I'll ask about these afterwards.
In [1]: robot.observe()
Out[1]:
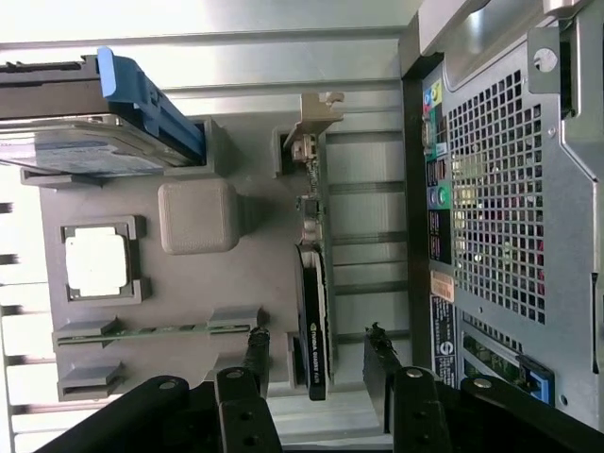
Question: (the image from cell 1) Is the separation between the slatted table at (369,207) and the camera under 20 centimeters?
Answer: no

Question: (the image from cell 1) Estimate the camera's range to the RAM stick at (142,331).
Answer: 27.0 centimeters

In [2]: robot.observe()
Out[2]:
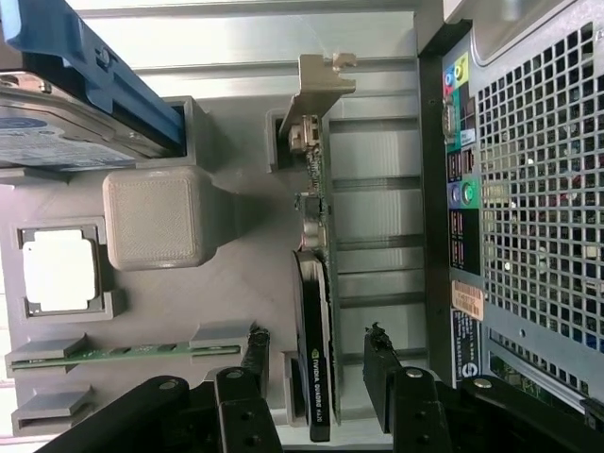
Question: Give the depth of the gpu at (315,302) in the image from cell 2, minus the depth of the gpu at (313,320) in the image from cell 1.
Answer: -4.2 centimeters

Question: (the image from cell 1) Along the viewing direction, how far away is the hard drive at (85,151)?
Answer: 18.1 centimeters

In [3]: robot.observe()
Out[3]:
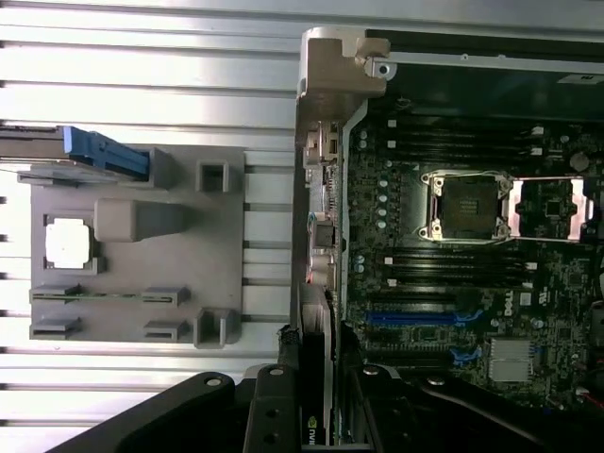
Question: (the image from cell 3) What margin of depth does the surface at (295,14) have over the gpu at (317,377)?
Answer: 25.6 centimeters

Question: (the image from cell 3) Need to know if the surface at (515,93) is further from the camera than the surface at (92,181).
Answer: no

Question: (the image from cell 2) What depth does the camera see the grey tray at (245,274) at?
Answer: 24.7 centimeters

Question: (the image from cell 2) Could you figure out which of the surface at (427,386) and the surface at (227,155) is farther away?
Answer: the surface at (227,155)

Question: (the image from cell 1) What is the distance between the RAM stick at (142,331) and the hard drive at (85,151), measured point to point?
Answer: 14.4 centimeters

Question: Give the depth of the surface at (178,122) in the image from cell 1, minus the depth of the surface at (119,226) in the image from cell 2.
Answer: 9.4 centimeters

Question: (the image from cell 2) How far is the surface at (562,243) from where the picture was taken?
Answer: 14.0 centimeters

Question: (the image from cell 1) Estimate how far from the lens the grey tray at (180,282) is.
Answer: 28.5 centimeters

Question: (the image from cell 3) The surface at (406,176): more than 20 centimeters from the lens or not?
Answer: yes

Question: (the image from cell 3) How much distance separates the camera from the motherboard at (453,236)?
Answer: 38.2 centimeters

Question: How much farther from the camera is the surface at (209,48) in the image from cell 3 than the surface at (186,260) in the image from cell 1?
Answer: 10.3 centimeters

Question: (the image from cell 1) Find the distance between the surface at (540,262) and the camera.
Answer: 15.7 centimeters

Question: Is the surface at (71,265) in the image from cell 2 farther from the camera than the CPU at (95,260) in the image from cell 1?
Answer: no

